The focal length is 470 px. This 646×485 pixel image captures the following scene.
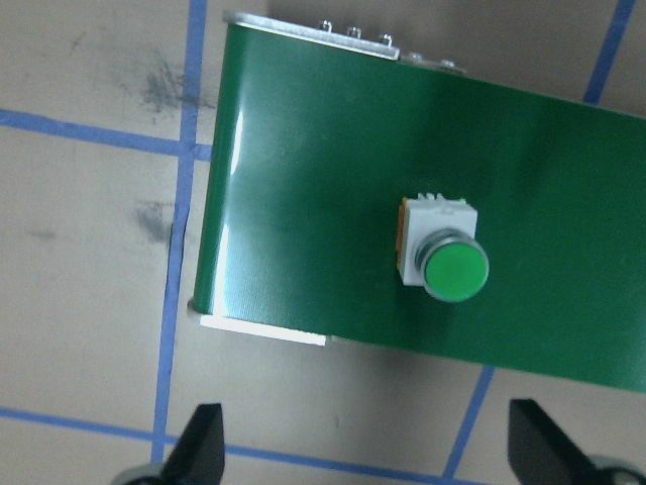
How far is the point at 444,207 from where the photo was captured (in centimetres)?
22.1

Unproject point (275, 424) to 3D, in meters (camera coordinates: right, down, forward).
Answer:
(-0.043, 0.148, 0.374)

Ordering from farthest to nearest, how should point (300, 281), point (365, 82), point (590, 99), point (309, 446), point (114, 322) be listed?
1. point (309, 446)
2. point (114, 322)
3. point (590, 99)
4. point (300, 281)
5. point (365, 82)

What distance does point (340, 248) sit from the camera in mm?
247

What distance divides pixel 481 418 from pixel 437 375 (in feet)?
0.186

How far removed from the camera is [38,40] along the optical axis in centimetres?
27.7

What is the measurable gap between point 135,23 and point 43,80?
6.9cm

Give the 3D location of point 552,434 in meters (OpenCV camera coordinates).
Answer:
(0.058, 0.051, 0.121)

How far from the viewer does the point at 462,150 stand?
23.1 cm

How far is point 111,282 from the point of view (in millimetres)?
331

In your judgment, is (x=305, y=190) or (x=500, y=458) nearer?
(x=305, y=190)

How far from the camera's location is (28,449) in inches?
15.07

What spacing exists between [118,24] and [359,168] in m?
0.172

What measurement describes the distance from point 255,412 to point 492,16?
0.323 meters

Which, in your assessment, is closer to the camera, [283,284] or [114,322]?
[283,284]

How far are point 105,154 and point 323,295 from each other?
0.171 m

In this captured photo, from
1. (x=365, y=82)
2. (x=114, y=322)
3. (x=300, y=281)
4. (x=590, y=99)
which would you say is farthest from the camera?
(x=114, y=322)

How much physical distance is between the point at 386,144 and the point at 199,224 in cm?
15.0

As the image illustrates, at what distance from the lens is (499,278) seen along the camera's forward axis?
254 mm

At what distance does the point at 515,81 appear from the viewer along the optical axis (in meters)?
0.285

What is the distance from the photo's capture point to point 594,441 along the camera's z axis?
1.246 ft

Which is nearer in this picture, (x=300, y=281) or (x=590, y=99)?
(x=300, y=281)

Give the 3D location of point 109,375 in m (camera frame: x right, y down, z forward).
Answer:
(-0.168, 0.104, 0.358)
